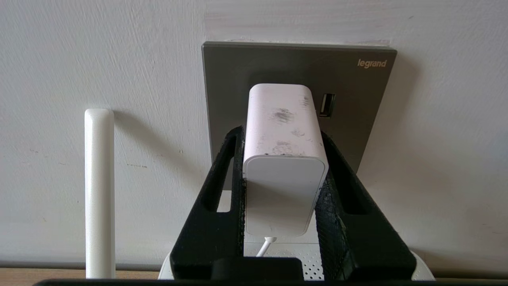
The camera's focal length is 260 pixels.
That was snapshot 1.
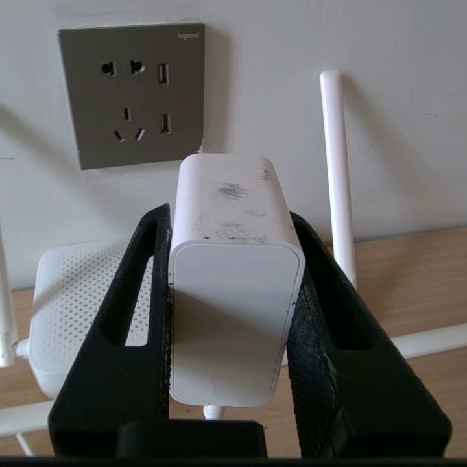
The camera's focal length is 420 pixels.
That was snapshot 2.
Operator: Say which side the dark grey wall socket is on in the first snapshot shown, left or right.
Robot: right
